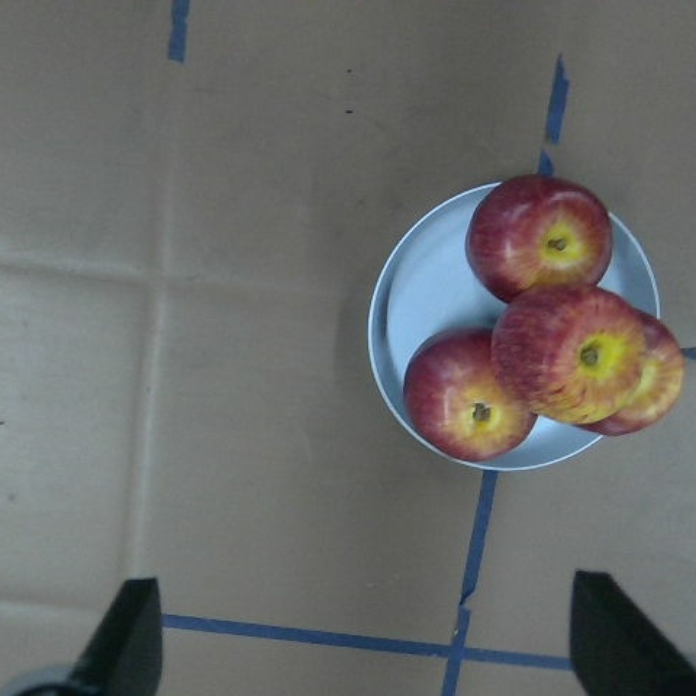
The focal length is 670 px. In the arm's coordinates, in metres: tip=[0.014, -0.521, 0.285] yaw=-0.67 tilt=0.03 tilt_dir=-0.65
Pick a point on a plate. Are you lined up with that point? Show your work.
Plate: at (429, 293)
Going straight down, the gripper lands at: (320, 393)
Gap right in the image ~ 0.070 m
Gap up in the image ~ 0.064 m
Image right, in the arm's axes = (cos(yaw), sin(yaw)) = (cos(-0.67), sin(-0.67)) = (0.784, -0.621)
Image up, in the arm's axes = (-sin(yaw), cos(yaw)) = (0.621, 0.784)
Move = gap right * image right + gap up * image up = 0.070 * (0.784, -0.621) + 0.064 * (0.621, 0.784) = (0.095, 0.007) m
Goal = tip + move = (0.014, -0.521) + (0.095, 0.007) = (0.109, -0.514) m
Distance to move = sqrt(0.095**2 + 0.007**2) = 0.095 m
Lined up (within 0.02 m)? 0.095 >= 0.02, so no
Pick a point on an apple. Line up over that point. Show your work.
Apple: at (538, 231)
Going straight down, the gripper lands at: (320, 393)
Gap right in the image ~ 0.114 m
Gap up in the image ~ 0.097 m
Image right, in the arm's axes = (cos(yaw), sin(yaw)) = (cos(-0.67), sin(-0.67)) = (0.784, -0.621)
Image up, in the arm's axes = (-sin(yaw), cos(yaw)) = (0.621, 0.784)
Move = gap right * image right + gap up * image up = 0.114 * (0.784, -0.621) + 0.097 * (0.621, 0.784) = (0.150, 0.005) m
Goal = tip + move = (0.014, -0.521) + (0.150, 0.005) = (0.164, -0.516) m
Distance to move = sqrt(0.150**2 + 0.005**2) = 0.150 m
Already lined up (within 0.02 m)? 0.150 >= 0.02, so no
